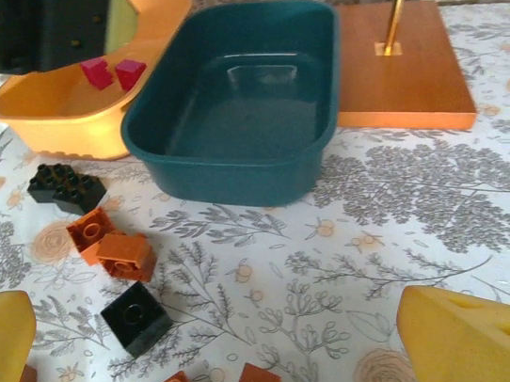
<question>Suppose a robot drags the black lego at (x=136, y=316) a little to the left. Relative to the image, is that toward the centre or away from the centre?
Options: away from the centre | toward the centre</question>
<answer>away from the centre</answer>
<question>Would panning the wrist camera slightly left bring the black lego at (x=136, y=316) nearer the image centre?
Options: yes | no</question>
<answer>yes</answer>
